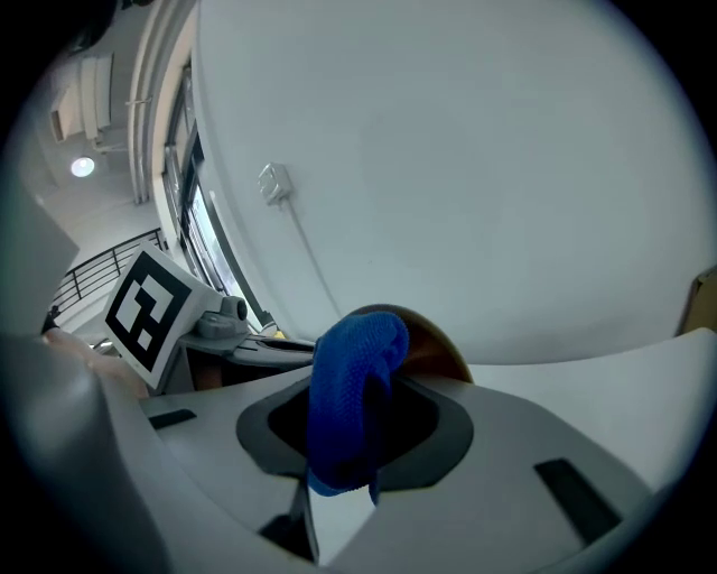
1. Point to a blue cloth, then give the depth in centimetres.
[352, 364], 5 cm
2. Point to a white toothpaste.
No white toothpaste in this image
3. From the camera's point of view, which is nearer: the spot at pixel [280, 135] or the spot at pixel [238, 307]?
The spot at pixel [238, 307]
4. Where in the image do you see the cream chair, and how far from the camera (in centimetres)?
Can't see any cream chair
